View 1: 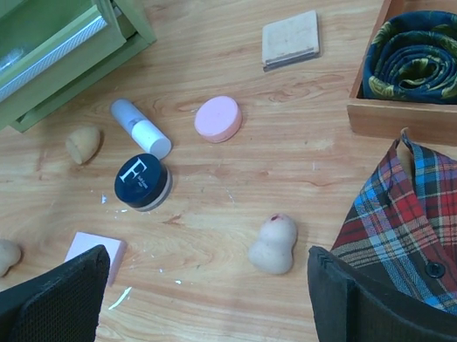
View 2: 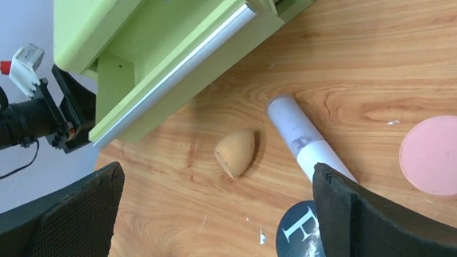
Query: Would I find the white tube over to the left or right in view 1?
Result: left
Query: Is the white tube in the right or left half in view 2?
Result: right
